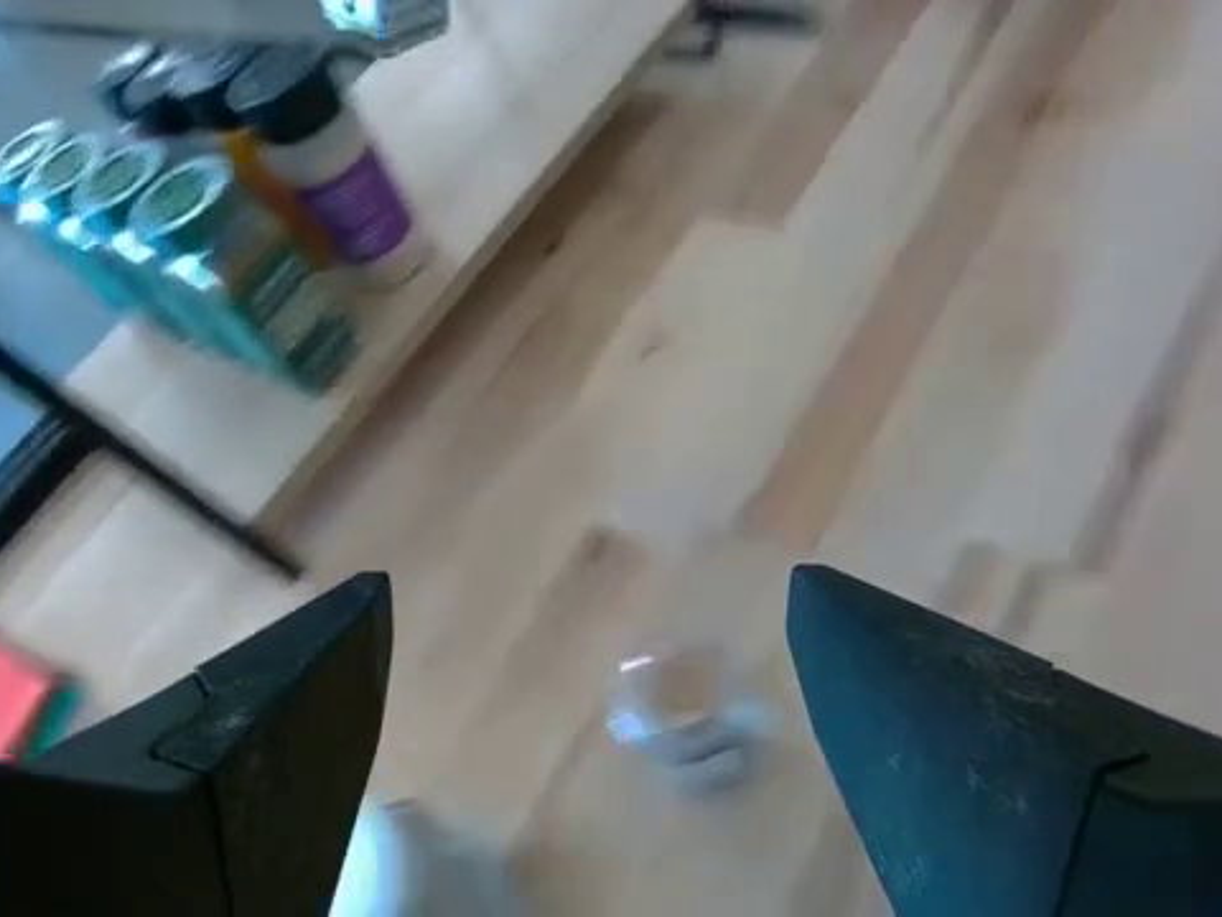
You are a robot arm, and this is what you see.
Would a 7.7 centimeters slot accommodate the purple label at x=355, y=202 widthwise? Yes
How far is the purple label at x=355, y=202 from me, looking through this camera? Approximately 37.6 centimeters
